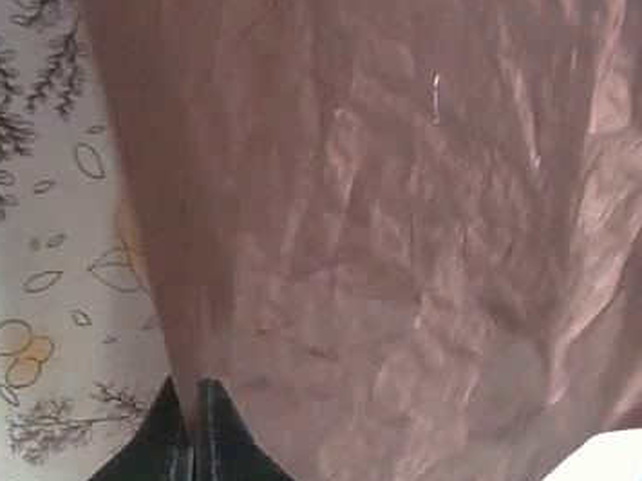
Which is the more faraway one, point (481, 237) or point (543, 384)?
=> point (543, 384)
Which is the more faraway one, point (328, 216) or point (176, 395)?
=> point (328, 216)
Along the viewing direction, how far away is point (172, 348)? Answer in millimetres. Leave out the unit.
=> 196
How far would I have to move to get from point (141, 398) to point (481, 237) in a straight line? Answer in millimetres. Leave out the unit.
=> 127
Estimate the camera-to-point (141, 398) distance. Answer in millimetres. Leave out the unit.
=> 195
